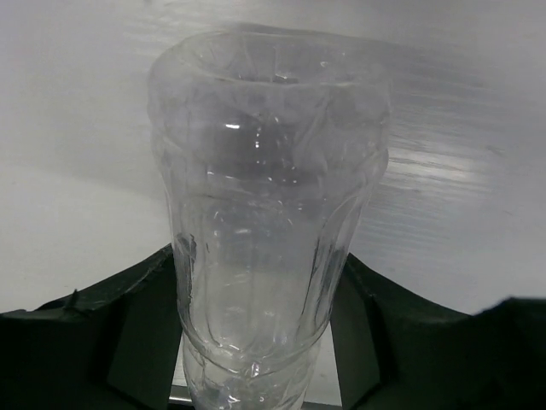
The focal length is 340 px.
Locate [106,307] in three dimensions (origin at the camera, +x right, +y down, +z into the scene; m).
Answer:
(-0.037, 0.022, 0.074)

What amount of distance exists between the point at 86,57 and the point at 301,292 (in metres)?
0.12

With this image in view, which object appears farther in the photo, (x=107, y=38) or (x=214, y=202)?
(x=214, y=202)

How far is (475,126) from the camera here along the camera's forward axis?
12.4cm

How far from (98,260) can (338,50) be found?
6.29 inches

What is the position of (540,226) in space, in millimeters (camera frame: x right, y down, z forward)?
(121, 8, 150)

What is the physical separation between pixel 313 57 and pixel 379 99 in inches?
1.11

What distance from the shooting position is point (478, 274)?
0.17 metres

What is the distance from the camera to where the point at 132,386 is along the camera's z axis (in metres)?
0.09

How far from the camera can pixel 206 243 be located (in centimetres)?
14.9

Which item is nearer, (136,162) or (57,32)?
(57,32)

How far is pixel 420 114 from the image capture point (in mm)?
123

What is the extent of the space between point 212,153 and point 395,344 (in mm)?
98

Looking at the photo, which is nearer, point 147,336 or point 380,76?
point 147,336

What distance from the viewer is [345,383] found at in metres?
0.10

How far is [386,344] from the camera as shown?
67 millimetres

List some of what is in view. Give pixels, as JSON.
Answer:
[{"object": "clear bottle", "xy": [268, 213]}]

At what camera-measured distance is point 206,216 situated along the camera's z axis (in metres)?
0.15
